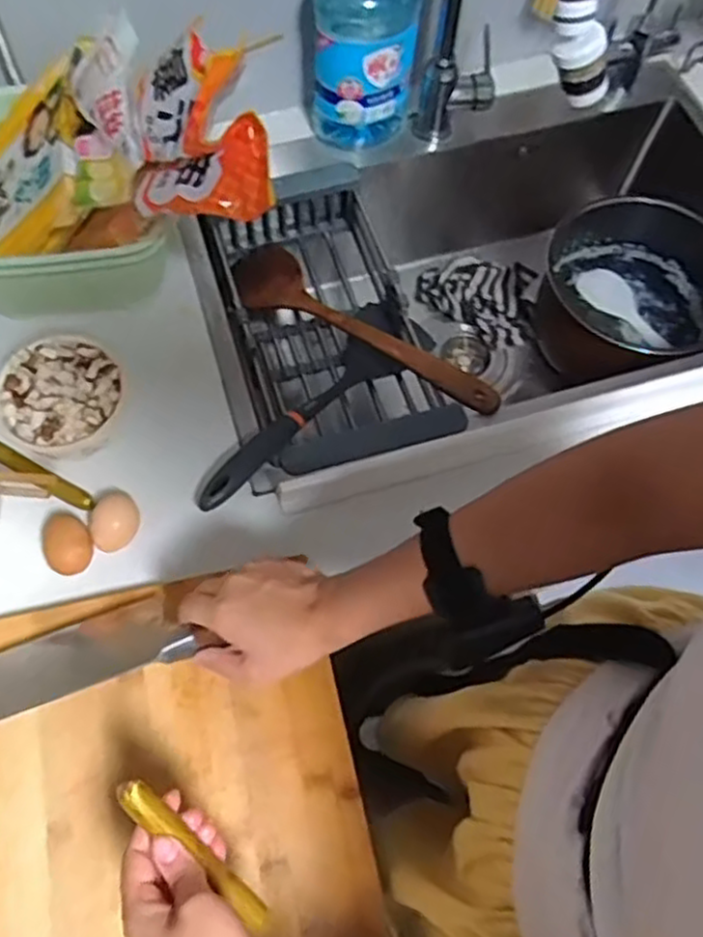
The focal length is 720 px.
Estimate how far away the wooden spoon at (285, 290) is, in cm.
81.0
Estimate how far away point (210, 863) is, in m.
0.432
